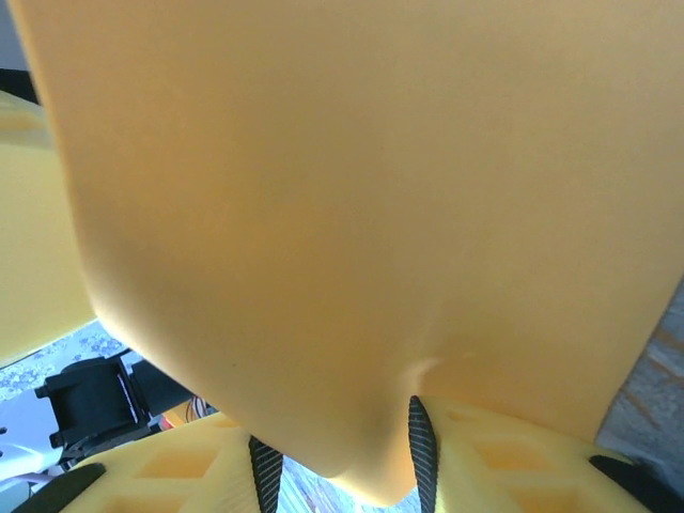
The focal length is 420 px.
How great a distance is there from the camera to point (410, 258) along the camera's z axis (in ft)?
0.262

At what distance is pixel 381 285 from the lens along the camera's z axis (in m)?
0.086

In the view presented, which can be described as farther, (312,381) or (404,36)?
(312,381)

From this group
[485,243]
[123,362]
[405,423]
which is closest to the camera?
[485,243]

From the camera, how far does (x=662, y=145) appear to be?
46mm

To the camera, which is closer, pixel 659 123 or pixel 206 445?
pixel 659 123

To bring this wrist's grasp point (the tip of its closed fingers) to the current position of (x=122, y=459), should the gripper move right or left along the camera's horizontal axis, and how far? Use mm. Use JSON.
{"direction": "left", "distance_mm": 36}

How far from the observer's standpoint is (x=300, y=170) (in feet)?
0.268

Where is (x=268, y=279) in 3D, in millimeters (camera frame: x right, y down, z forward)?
(-17, 5, 93)

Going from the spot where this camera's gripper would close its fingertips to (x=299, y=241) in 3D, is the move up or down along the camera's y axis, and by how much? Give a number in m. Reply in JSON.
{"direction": "up", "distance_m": 0.039}

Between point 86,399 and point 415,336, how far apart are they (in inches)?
16.70

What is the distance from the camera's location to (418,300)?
83 mm

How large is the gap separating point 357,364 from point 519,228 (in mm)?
49

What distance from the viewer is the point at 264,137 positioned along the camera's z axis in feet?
0.269

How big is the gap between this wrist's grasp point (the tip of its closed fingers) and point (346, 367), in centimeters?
1.0

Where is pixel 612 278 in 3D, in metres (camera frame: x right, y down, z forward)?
(0.036, 0.003, 0.055)

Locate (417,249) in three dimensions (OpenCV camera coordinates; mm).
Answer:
(14, -1, 78)

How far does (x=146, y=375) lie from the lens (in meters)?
0.432

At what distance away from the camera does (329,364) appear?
3.82 inches

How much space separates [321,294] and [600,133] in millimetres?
59

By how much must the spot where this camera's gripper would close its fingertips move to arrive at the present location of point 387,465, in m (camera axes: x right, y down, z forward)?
(0.010, 0.016, 0.009)

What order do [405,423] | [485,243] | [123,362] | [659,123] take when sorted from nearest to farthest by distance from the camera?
[659,123] → [485,243] → [405,423] → [123,362]

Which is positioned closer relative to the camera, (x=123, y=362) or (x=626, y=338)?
(x=626, y=338)

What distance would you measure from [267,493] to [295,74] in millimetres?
84

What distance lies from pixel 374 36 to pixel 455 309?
49 millimetres

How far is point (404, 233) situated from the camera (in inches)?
3.09
